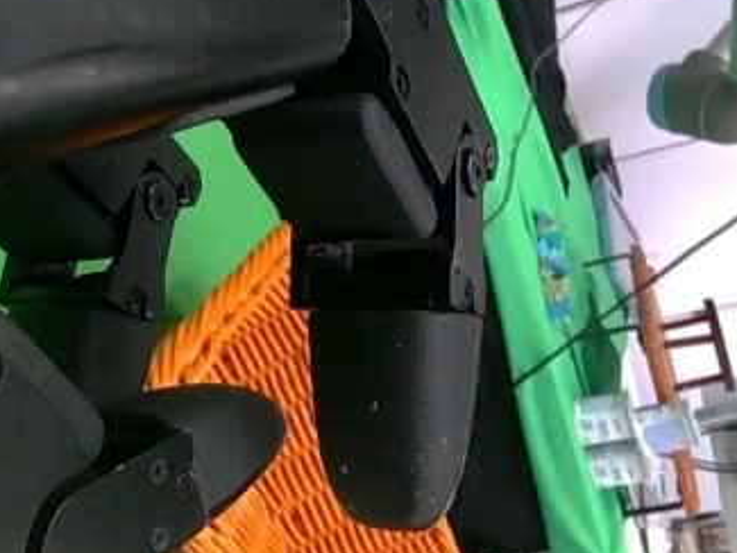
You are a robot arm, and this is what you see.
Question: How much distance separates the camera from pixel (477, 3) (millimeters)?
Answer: Roughly 872 mm.

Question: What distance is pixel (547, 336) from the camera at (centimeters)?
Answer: Roughly 91.3 cm.

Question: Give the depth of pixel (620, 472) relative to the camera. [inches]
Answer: Roughly 38.1 in.

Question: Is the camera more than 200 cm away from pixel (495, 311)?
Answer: No.

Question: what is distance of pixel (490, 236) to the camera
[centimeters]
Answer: Roughly 87.5 cm.

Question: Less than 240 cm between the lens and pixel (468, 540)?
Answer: Yes.

